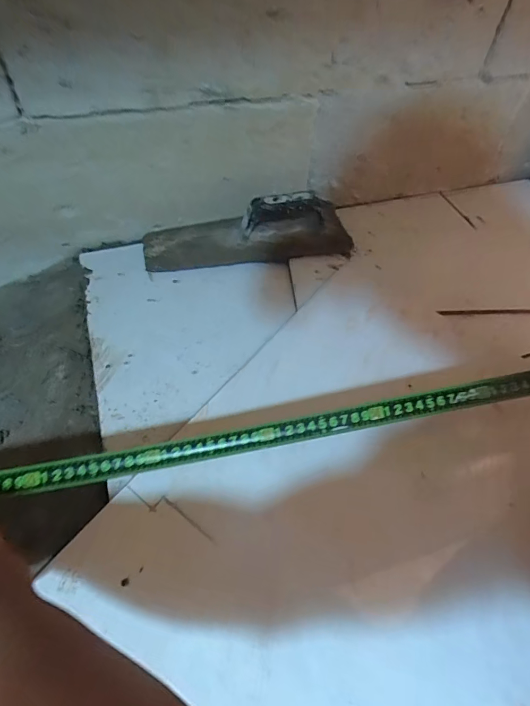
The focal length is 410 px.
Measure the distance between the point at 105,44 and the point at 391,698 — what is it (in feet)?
2.14

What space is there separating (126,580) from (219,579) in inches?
2.97

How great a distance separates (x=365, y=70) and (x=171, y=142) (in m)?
0.26

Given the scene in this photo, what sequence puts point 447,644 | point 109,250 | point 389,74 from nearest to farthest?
1. point 447,644
2. point 389,74
3. point 109,250

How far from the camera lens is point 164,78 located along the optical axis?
48.1 cm

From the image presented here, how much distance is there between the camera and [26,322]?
0.56 metres

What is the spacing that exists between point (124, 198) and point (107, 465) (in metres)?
0.39

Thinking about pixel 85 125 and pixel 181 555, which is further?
pixel 85 125

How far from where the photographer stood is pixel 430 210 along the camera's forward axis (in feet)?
2.30

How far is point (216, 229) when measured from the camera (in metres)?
0.63

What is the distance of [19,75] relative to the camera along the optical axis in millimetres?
432

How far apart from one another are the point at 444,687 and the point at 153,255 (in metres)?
0.57

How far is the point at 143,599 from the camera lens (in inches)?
13.01

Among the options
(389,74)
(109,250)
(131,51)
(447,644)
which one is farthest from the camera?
(109,250)

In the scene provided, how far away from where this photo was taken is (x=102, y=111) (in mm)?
484

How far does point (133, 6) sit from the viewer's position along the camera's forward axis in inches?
16.75

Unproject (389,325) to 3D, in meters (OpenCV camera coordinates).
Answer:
(0.159, -0.036, 0.530)

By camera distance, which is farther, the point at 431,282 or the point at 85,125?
the point at 431,282

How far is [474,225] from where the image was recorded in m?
0.70

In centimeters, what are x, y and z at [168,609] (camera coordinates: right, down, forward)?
(-7.7, 20.3, 32.8)

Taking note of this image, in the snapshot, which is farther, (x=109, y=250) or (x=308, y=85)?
(x=109, y=250)

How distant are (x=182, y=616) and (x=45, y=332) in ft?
1.30

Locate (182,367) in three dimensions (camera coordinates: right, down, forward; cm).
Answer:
(-9.7, 1.7, 48.6)
